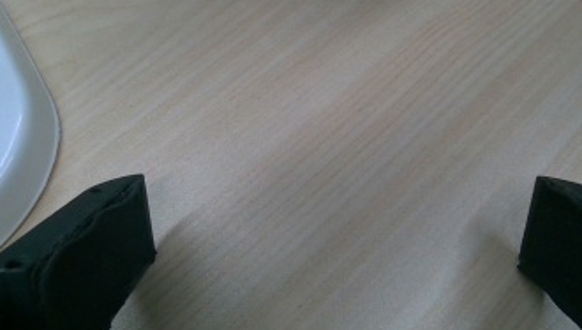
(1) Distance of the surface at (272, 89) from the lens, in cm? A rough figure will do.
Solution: 12 cm
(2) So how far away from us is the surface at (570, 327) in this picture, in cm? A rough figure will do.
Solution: 9 cm
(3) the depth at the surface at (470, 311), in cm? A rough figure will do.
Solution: 9 cm
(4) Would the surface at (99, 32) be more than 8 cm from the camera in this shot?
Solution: Yep
